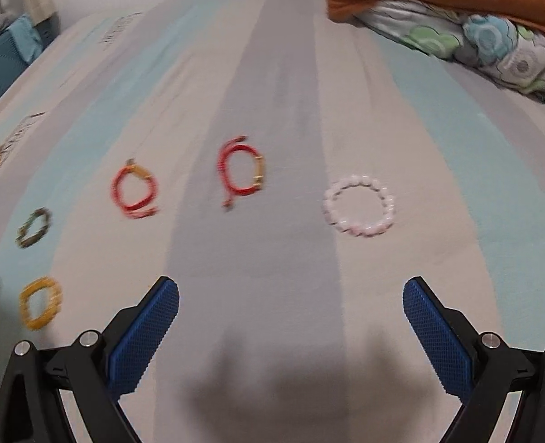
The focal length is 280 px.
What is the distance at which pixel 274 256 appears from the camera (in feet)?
0.778

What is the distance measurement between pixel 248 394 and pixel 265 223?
0.486 ft

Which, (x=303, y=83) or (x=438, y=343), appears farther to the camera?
(x=303, y=83)

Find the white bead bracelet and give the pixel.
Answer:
[358, 205]

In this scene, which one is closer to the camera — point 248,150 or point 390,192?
point 390,192

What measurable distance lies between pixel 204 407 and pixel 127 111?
43.0 centimetres

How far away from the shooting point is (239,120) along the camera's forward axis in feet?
1.147

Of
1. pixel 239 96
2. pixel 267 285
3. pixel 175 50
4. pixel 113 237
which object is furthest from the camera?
pixel 175 50

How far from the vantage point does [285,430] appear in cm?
16.0

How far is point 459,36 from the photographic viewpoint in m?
0.429

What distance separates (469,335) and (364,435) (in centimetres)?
14.9

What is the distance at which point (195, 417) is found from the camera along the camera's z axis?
0.548 feet

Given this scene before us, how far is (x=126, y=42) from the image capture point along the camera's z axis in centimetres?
61.9

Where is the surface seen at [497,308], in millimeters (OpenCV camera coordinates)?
(201, 84, 184)

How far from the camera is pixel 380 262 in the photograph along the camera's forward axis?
0.226 m

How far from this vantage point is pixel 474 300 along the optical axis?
19.3 centimetres

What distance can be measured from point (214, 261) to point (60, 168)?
307 mm

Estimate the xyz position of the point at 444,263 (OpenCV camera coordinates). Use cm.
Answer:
(15.4, 4.1, 21.7)
